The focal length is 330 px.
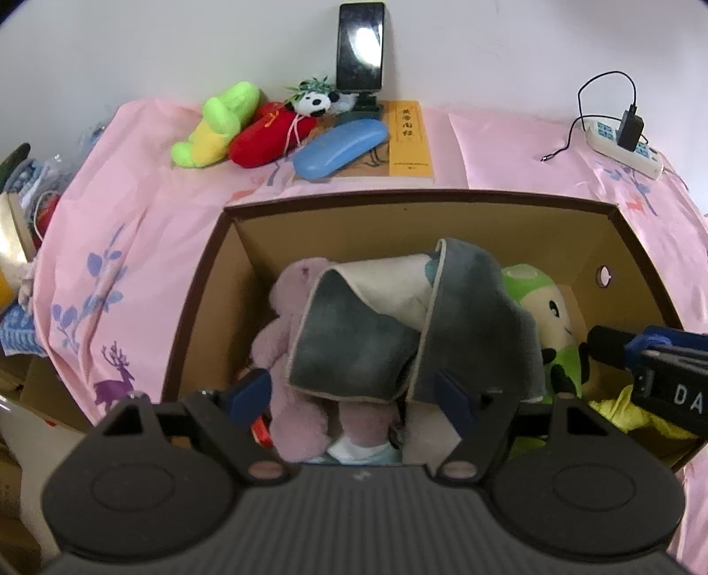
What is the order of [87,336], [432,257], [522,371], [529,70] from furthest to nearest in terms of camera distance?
[529,70], [87,336], [432,257], [522,371]

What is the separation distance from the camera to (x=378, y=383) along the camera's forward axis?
0.190 meters

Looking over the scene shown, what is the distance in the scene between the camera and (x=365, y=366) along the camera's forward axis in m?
0.197

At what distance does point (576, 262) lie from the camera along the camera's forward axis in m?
0.261

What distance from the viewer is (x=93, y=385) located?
0.279 meters

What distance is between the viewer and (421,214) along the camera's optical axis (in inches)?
9.00

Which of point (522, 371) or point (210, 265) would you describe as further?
point (210, 265)

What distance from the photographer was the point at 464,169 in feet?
1.281

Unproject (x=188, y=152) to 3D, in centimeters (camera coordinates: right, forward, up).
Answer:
(-27.3, 42.1, 22.0)

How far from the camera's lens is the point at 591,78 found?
1.293 feet

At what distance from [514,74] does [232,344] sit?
0.585m

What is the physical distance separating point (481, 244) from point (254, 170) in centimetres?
33.9

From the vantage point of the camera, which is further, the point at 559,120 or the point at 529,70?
the point at 559,120

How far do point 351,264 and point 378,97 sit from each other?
444 mm

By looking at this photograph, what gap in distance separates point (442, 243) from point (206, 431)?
198 millimetres

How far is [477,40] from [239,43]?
0.397 metres

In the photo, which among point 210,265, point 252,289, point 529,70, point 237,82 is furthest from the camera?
point 237,82

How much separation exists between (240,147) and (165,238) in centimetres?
16.7

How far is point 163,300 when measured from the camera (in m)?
0.315

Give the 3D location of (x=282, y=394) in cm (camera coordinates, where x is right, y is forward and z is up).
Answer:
(-5.2, 19.5, -6.2)

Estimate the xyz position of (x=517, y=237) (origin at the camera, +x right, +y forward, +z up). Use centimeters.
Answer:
(12.3, 24.4, 4.7)

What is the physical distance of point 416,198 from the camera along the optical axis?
0.714 feet

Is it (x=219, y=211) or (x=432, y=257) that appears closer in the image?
(x=432, y=257)
